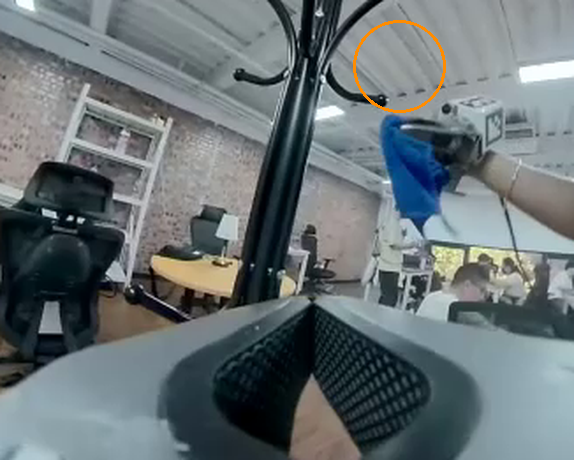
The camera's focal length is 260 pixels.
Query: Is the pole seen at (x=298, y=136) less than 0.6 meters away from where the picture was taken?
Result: yes
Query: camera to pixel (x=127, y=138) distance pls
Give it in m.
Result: Roughly 2.53 meters from the viewpoint.
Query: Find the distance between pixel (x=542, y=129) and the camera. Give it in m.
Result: 2.56 meters, roughly.
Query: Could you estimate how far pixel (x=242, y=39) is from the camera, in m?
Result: Around 2.36 meters.
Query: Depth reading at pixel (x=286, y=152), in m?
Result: Pixel (x=286, y=152) sits about 0.28 meters away.
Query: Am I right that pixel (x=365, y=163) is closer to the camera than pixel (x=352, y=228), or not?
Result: yes
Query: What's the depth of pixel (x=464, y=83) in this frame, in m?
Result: The camera is 2.22 meters from pixel (x=464, y=83).
